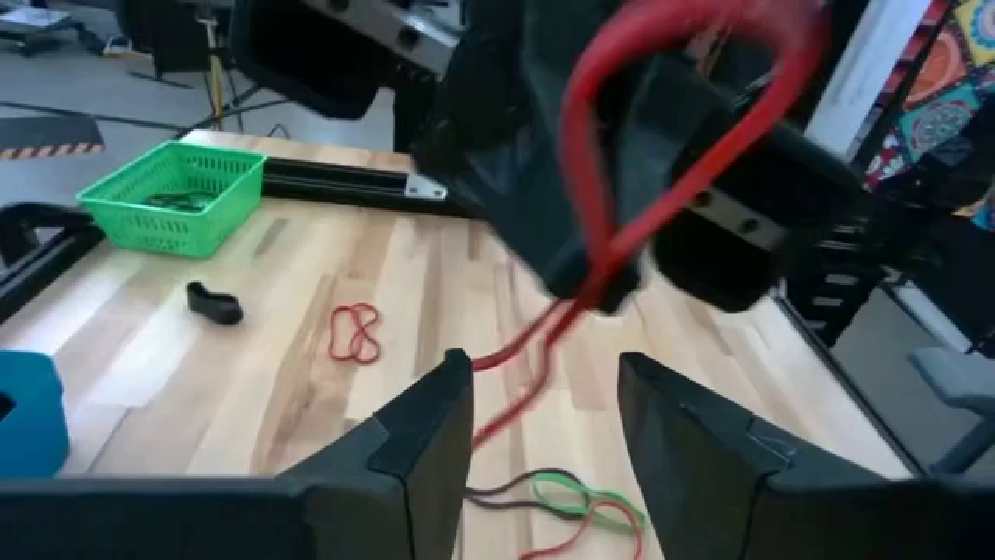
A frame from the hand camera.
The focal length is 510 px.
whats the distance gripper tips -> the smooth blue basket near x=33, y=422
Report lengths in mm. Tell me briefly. From the end effector fingertips to the smooth blue basket near x=33, y=422 it is 314 millimetres.
